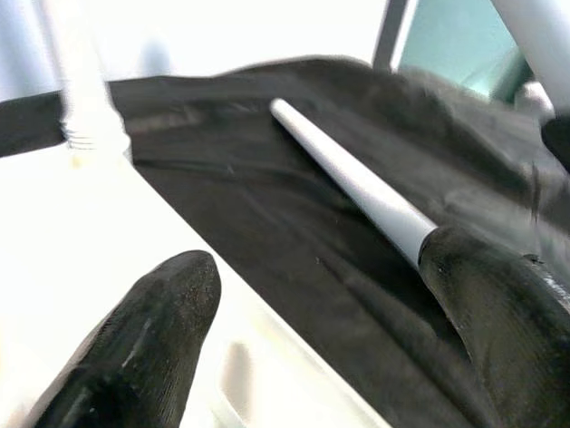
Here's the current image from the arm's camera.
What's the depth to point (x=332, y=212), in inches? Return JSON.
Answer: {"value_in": 13.8}
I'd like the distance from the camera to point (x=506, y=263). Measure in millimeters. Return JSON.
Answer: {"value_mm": 72}
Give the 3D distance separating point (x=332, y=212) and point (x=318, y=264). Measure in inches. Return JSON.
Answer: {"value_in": 2.7}
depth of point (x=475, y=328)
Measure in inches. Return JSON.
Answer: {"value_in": 3.1}
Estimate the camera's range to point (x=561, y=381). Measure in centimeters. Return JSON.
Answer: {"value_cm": 5.6}
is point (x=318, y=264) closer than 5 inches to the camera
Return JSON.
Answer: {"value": false}
